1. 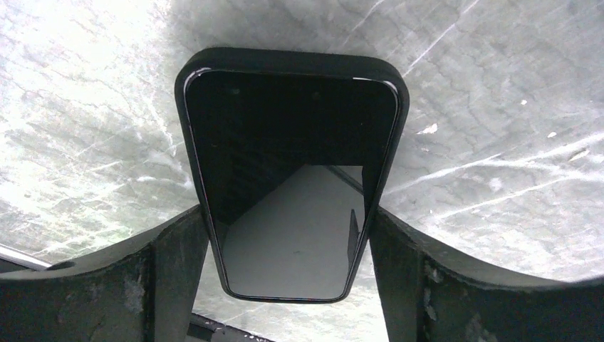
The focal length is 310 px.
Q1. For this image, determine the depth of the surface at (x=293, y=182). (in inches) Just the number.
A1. 4.7

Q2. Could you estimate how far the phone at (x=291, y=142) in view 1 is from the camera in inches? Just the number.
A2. 4.2

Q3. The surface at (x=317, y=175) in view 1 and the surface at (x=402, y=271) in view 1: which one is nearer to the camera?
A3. surface at (x=402, y=271) in view 1

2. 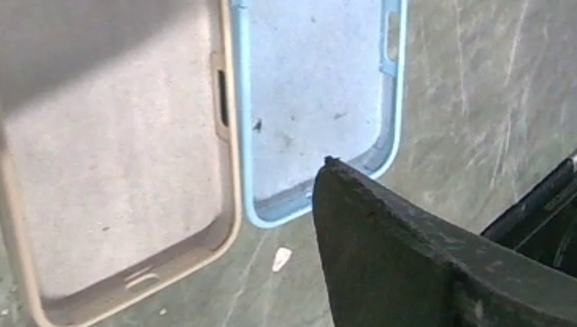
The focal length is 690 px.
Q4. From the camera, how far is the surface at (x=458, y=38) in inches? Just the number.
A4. 12.2

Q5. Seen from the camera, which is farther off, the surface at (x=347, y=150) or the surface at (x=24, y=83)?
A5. surface at (x=347, y=150)

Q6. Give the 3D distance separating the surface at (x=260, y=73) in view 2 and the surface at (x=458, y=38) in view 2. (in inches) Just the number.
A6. 4.6

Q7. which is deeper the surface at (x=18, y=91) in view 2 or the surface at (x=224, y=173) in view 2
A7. surface at (x=224, y=173) in view 2

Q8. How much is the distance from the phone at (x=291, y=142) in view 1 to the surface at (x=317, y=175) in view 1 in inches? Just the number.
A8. 0.7

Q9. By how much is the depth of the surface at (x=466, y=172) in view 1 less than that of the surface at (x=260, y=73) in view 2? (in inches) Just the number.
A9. 3.7

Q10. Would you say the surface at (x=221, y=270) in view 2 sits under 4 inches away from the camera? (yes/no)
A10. No

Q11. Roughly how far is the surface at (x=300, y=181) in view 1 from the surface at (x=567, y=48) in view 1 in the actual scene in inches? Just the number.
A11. 3.9

